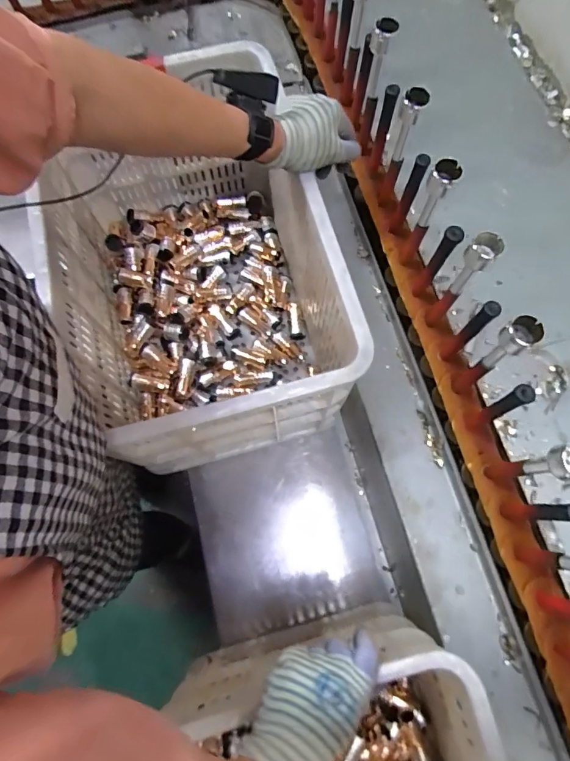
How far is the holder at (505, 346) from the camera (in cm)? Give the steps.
Endpoints: (452, 386), (540, 323)
Real size ≈ 12.5 cm
Apparent size = √((540 - 452)² + (386 - 323)²) = 108 px
Focal length ≈ 430 px
Depth = focal length · real size / apparent size = 430 · 12.5 / 108 = 49.8 cm
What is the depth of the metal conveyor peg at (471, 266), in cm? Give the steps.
Endpoints: (498, 235), (424, 318)
Real size ≈ 13.4 cm
Apparent size = √((498 - 424)² + (318 - 235)²) = 111 px
Depth = focal length · real size / apparent size = 430 · 13.4 / 111 = 51.9 cm
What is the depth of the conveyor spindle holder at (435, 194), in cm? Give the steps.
Endpoints: (455, 159), (400, 259)
Real size ≈ 14.4 cm
Apparent size = √((455 - 400)² + (259 - 159)²) = 114 px
Depth = focal length · real size / apparent size = 430 · 14.4 / 114 = 54.3 cm
